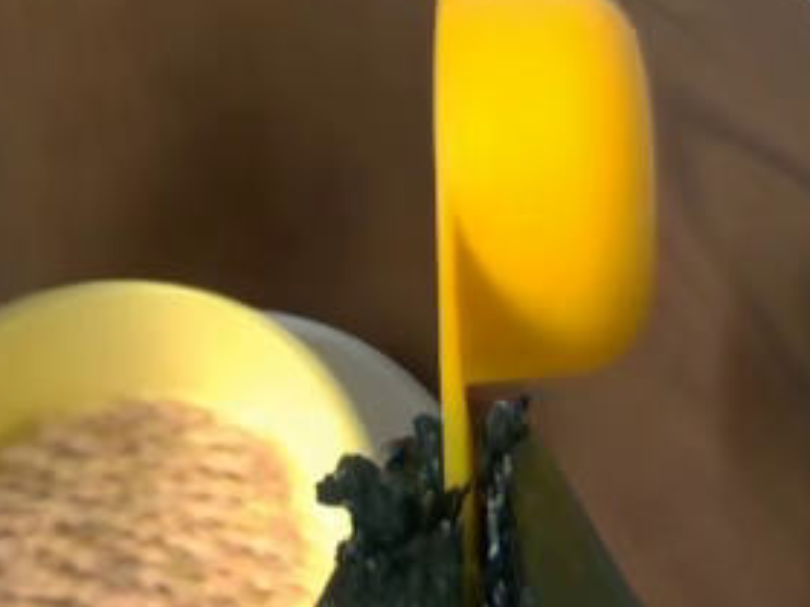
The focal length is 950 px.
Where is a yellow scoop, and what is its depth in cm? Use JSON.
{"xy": [544, 97], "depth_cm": 12.1}
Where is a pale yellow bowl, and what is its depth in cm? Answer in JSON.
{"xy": [91, 344], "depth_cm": 24.3}
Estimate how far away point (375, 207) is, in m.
0.353
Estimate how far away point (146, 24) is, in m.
0.396
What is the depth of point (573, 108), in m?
0.121
